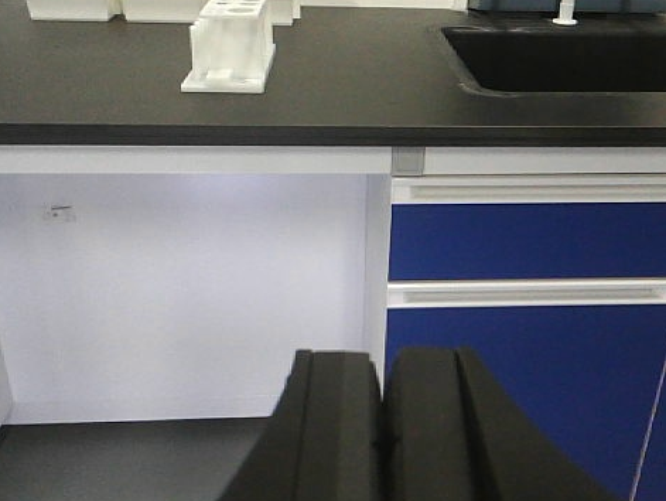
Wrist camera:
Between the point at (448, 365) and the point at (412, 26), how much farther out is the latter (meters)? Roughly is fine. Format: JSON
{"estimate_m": 1.14}
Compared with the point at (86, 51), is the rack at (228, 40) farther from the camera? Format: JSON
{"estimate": false}
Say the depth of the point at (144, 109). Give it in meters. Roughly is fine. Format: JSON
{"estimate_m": 0.80}
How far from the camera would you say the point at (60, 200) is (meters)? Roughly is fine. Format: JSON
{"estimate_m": 1.18}
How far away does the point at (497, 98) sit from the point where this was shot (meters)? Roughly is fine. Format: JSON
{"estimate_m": 0.86}
